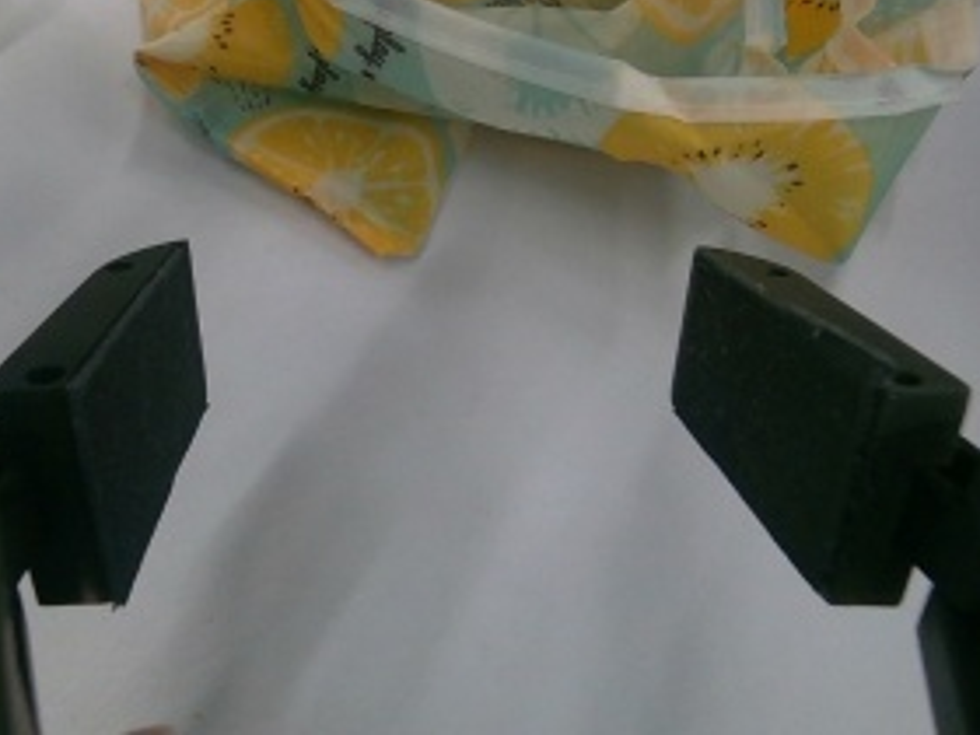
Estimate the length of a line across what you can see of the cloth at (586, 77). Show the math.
Actual size ~ 15.4 cm
Edge pixels: (145, 77), (964, 77)
Size in pixels = 964 - 145 = 819 px
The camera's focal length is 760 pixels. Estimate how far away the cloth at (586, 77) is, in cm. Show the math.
Distance from the camera = focal length * actual size / size in pixels = 760 * 15.4 / 819 = 14.3 cm
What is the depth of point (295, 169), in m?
0.17
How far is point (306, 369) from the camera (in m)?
0.16
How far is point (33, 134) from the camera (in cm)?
17.7
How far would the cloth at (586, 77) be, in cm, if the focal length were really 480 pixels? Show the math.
Distance from the camera = focal length * actual size / size in pixels = 480 * 15.4 / 819 = 9.0 cm
